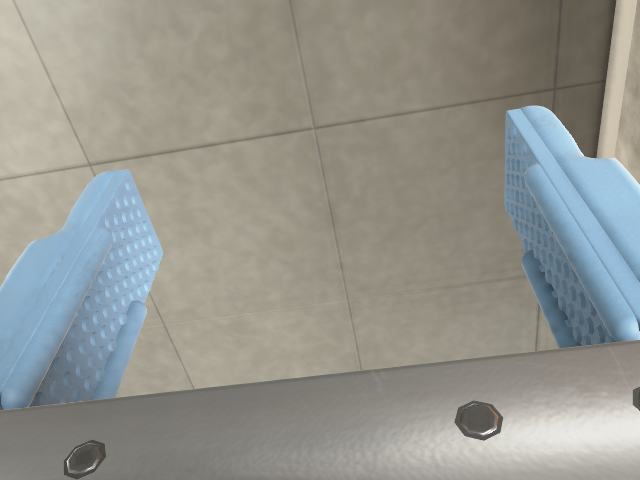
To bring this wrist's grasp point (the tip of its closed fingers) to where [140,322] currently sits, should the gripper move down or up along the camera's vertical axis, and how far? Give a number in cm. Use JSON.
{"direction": "down", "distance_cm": 3.4}

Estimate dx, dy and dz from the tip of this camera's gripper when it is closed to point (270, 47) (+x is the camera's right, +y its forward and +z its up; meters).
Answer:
(-0.115, 1.197, 0.435)

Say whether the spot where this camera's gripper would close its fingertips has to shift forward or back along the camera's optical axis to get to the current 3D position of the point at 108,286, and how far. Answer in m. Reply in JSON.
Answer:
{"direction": "back", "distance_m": 0.024}

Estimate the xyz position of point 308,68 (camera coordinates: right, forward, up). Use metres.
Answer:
(-0.027, 1.381, 0.409)

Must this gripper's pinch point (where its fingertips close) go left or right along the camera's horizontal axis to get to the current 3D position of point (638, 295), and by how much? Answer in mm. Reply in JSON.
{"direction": "right", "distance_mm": 46}

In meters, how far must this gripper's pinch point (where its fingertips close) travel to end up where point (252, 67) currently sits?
1.30

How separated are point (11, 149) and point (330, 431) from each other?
166.5 centimetres

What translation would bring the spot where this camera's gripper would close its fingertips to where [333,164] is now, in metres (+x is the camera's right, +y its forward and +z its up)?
(0.036, 1.383, 0.186)

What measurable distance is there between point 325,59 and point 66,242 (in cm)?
131.9

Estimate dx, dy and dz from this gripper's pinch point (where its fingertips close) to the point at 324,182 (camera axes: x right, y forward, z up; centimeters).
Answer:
(1.2, 141.6, 14.2)

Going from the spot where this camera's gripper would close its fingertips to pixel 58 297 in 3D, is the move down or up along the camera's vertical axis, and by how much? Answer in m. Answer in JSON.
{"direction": "down", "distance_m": 0.025}

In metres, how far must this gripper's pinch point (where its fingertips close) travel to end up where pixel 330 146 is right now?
1.37

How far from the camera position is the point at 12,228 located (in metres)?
1.65

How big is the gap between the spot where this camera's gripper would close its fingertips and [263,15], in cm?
126.1

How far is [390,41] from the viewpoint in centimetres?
134.5

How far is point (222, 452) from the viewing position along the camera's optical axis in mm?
62

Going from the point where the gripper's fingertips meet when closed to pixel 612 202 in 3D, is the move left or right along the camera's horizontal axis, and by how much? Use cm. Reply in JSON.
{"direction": "right", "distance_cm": 5.1}

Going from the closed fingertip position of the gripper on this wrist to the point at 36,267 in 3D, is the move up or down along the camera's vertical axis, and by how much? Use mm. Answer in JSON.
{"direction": "down", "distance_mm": 20}

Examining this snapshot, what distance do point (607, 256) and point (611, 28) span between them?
1.47m

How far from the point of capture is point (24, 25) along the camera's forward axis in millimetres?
1315
